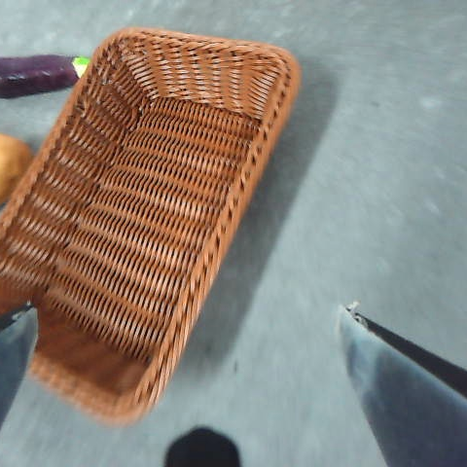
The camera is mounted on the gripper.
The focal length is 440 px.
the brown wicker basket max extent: 27.5 cm.
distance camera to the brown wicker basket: 37.1 cm.
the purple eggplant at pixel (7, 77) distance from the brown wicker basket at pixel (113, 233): 21.3 cm.
